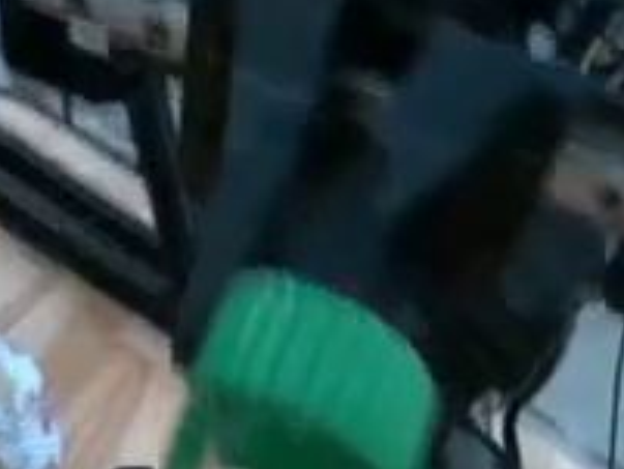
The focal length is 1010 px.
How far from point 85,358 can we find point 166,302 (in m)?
0.07

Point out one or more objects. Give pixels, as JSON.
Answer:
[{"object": "ring", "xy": [312, 386]}]

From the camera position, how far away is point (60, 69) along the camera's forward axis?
0.783 ft

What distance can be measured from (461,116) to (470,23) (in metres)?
0.03

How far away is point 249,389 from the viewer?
138 mm

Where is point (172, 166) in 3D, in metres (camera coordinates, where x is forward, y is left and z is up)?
(0.552, 0.077, 0.036)

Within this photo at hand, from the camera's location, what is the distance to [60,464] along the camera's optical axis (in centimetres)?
44.0

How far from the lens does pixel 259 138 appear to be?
6.86 inches

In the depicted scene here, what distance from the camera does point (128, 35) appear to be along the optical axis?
228mm

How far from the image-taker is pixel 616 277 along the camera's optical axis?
0.21 metres

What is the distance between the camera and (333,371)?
0.459ft

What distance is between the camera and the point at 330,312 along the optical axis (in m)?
0.14

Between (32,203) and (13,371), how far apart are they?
0.19m

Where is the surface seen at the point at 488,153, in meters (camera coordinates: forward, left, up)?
(0.184, -0.031, 0.014)
